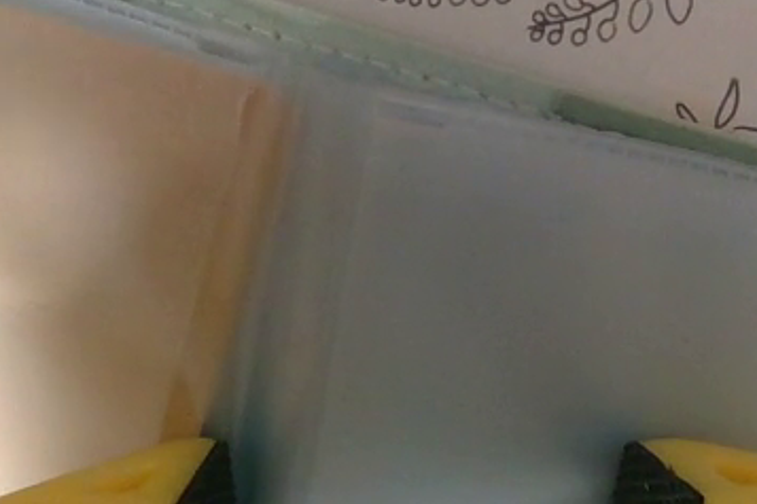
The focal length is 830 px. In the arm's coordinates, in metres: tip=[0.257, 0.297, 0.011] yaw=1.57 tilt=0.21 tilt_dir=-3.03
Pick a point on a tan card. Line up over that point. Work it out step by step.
Tan card: at (22, 286)
Going straight down, the gripper lands at: (438, 471)
Offset right in the picture ≈ -0.041 m
Offset up in the picture ≈ 0.025 m
Picture right, in the arm's axes = (cos(yaw), sin(yaw)) = (cos(1.57), sin(1.57)) = (0.001, 1.000)
Picture up, in the arm's axes = (-sin(yaw), cos(yaw)) = (-1.000, 0.001)
Move = offset right * picture right + offset up * picture up = -0.041 * (0.001, 1.000) + 0.025 * (-1.000, 0.001) = (-0.025, -0.041) m
New position = tip + move = (0.257, 0.297) + (-0.025, -0.041) = (0.232, 0.256) m
Distance to move = sqrt((-0.025)^2 + (-0.041)^2) = 0.048 m
Lined up before the move (within 0.02 m)? 0.048 >= 0.02, so no
